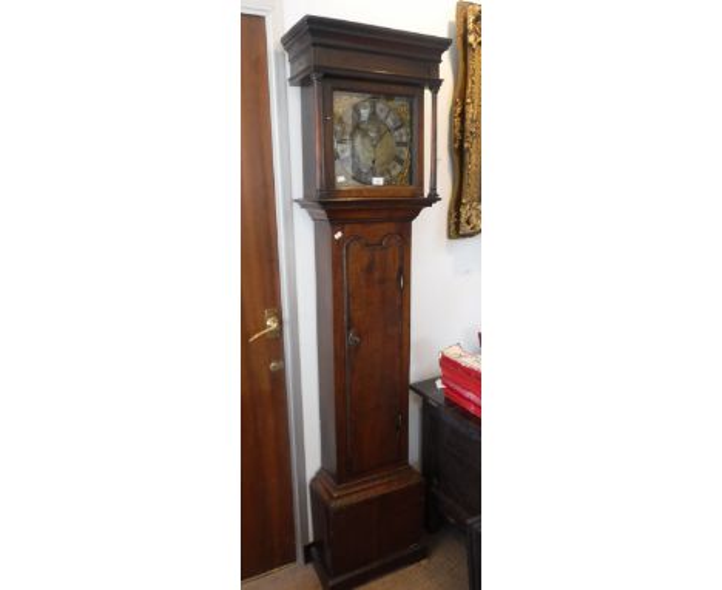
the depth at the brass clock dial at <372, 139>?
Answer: The z-distance from the camera to the brass clock dial at <372, 139> is 220.8 cm.
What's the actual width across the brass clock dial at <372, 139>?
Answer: From the image, the width of the brass clock dial at <372, 139> is estimated at 30.8 cm.
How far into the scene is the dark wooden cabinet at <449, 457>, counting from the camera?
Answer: The distance from the camera to the dark wooden cabinet at <449, 457> is 248.9 cm.
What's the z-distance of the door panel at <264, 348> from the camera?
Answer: The door panel at <264, 348> is at a depth of 237.6 cm.
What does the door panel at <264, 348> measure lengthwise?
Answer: Lengthwise, the door panel at <264, 348> comes in at around 197.0 cm.
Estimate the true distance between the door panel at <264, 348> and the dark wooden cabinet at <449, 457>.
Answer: The distance separating the door panel at <264, 348> and the dark wooden cabinet at <449, 457> is roughly 79.8 cm.
